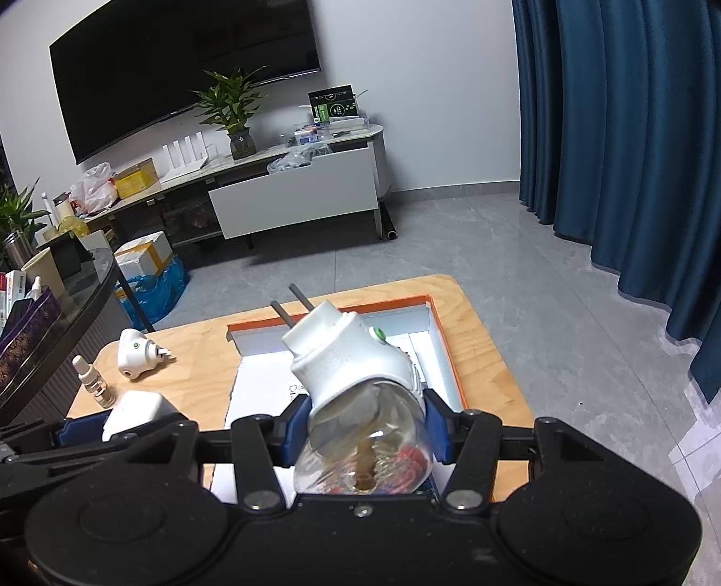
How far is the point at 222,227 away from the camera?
1224 mm

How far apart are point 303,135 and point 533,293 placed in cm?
101.1

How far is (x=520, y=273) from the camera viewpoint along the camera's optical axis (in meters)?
1.103

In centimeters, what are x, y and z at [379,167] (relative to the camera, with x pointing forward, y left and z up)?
(126.4, -7.2, 47.8)

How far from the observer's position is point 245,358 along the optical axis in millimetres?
388

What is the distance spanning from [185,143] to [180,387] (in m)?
1.457

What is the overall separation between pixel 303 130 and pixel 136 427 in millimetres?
1350

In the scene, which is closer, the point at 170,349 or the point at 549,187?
the point at 170,349

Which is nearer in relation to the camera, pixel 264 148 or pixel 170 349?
pixel 170 349

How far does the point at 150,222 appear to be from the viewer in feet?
4.261

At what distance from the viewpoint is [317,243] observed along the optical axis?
4.871 feet

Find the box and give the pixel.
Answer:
[447,344]

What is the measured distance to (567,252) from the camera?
1.161 meters

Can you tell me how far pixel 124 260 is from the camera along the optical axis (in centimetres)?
112.2

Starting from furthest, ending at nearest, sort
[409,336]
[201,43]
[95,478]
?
1. [201,43]
2. [409,336]
3. [95,478]

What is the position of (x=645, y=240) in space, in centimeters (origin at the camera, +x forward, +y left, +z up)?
(76.8, -85.0, 17.7)

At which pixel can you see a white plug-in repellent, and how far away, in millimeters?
(347,362), 123 millimeters

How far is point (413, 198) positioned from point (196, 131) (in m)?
1.125

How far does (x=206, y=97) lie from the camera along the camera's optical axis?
3.700 ft
